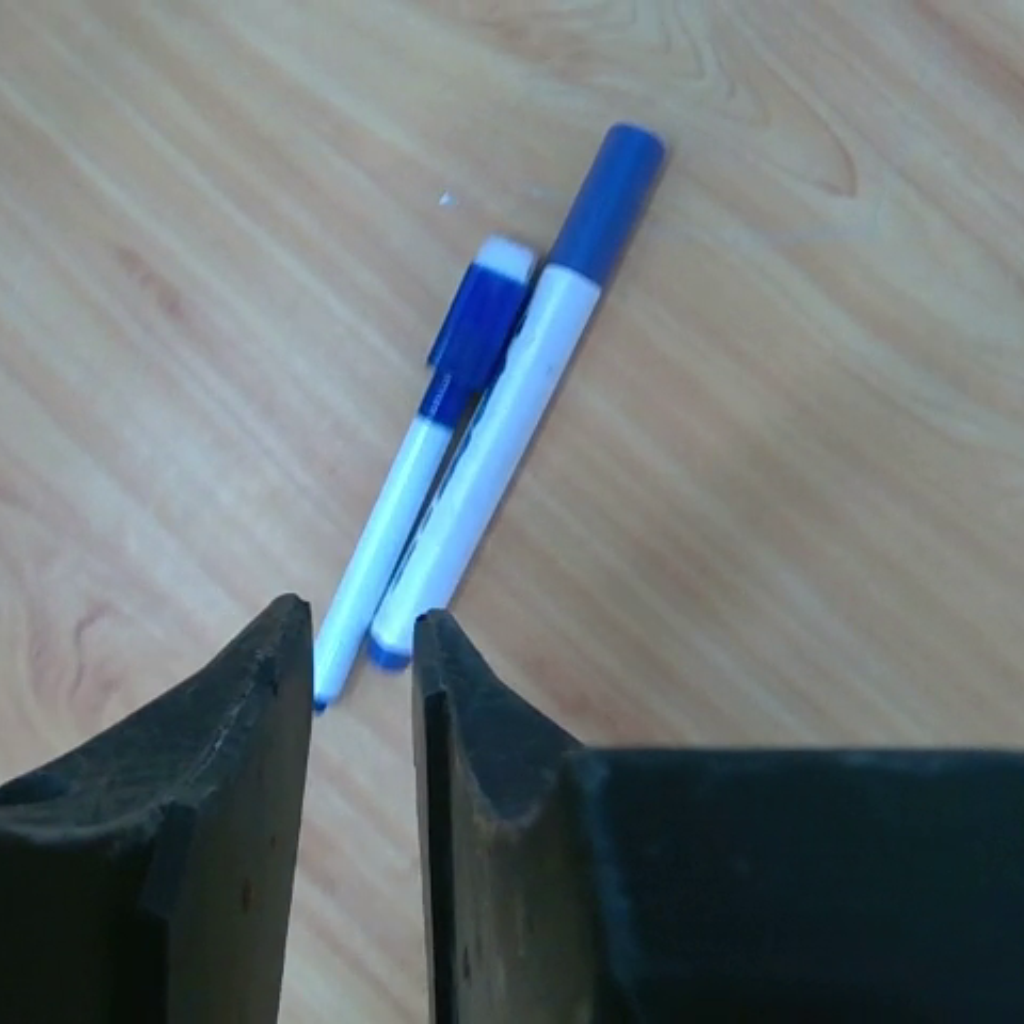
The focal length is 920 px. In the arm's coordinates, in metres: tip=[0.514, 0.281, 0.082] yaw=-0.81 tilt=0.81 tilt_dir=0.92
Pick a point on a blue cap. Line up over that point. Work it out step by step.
Blue cap: pixel (628, 161)
Where the gripper would land: (409, 574)
Error right in the image ≈ 0.045 m
Error up in the image ≈ 0.082 m
Image right, in the arm's axes = (cos(yaw), sin(yaw)) = (cos(-0.81), sin(-0.81)) = (0.689, -0.724)
Image up, in the arm's axes = (-sin(yaw), cos(yaw)) = (0.724, 0.689)
Move = error right · image right + error up · image up = 0.045 · (0.689, -0.724) + 0.082 · (0.724, 0.689) = (0.090, 0.024) m
Goal = tip + move = (0.514, 0.281) + (0.090, 0.024) = (0.604, 0.305) m
Length of the move = √(0.090² + 0.024²) = 0.093 m
Lined up before moving (within 0.02 m)? 0.093 ≥ 0.02, so no
